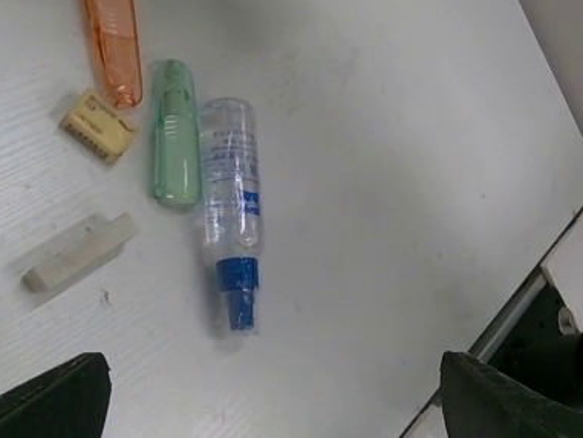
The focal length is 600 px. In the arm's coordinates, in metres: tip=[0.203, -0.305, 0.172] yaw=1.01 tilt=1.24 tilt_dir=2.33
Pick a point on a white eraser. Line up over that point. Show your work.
White eraser: at (78, 253)
Going straight down, the gripper lands at: (71, 412)
Offset right in the image ≈ -0.009 m
Offset up in the image ≈ 0.070 m
Image right, in the arm's axes = (cos(yaw), sin(yaw)) = (cos(1.01), sin(1.01)) = (0.532, 0.847)
Image up, in the arm's axes = (-sin(yaw), cos(yaw)) = (-0.847, 0.532)
Move = offset right × image right + offset up × image up = -0.009 × (0.532, 0.847) + 0.070 × (-0.847, 0.532) = (-0.064, 0.030) m
Goal = tip + move = (0.203, -0.305) + (-0.064, 0.030) = (0.139, -0.275) m
Distance to move = √((-0.064)² + 0.030²) = 0.071 m
Already lined up (within 0.02 m)? 0.071 ≥ 0.02, so no
